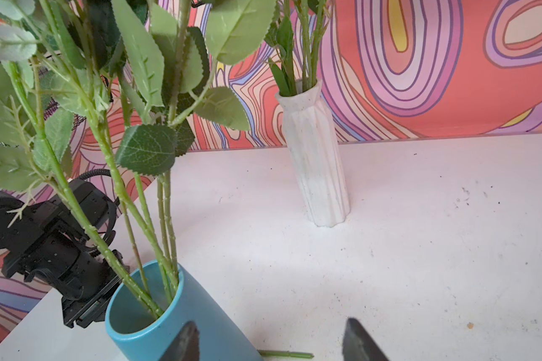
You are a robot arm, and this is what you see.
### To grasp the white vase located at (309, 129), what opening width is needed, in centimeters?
7.4 centimeters

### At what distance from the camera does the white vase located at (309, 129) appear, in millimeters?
422 millimeters

